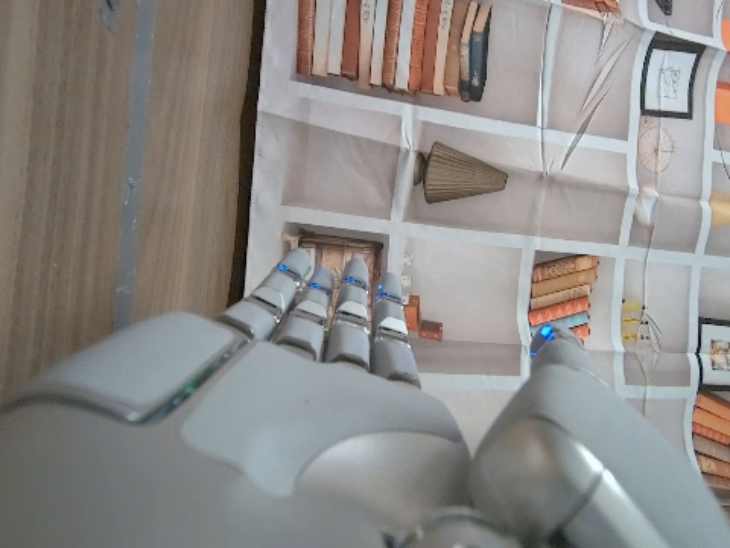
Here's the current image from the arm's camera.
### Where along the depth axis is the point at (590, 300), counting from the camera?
about 484 mm

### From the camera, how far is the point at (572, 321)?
about 483 mm

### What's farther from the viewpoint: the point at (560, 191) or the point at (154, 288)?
the point at (560, 191)

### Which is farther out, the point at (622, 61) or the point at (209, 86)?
the point at (622, 61)

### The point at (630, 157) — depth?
about 478 mm

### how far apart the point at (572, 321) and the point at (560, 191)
about 183 mm

